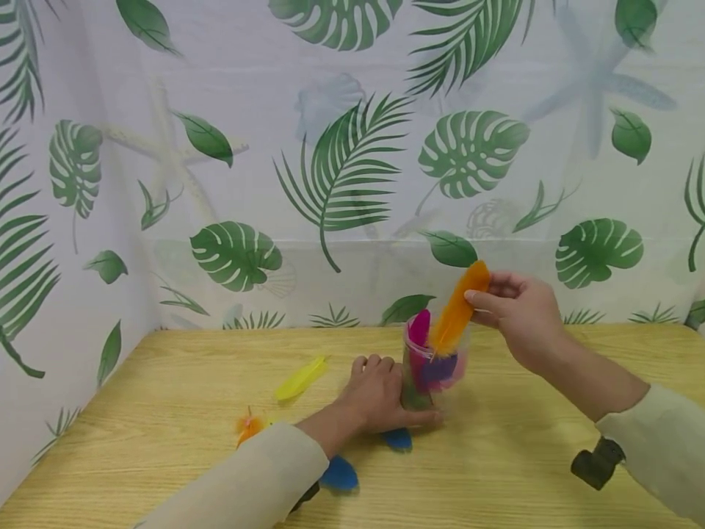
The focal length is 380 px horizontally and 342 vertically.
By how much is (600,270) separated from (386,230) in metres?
0.371

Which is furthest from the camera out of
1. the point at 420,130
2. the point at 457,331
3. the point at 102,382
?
the point at 102,382

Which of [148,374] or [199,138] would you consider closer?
[199,138]

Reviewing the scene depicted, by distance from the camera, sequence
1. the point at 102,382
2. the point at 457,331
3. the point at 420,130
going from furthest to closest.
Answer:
1. the point at 102,382
2. the point at 420,130
3. the point at 457,331

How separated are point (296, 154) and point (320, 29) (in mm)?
166

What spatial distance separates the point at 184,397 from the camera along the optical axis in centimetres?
58.9

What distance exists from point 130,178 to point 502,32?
55.2 cm

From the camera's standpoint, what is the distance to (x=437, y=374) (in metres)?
0.489

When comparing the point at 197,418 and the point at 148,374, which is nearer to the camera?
the point at 197,418

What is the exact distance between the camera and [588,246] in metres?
0.592

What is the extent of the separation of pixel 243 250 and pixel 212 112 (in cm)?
23.0

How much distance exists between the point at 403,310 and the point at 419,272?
0.307 ft

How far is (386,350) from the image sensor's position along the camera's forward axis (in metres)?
0.637

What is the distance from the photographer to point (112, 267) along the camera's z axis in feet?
1.998

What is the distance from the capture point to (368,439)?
0.497 metres

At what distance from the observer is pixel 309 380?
59.0 cm

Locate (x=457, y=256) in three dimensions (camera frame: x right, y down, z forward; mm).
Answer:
(170, -14, 602)

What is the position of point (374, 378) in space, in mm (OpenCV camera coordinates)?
(30, 167, 501)

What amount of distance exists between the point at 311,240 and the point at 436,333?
280 mm

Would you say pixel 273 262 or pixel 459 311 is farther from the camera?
pixel 273 262

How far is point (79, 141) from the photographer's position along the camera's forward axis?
53.0 cm

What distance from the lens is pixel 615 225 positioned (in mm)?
569

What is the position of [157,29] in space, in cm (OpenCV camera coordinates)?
(-23.1, -31.1, 47.1)
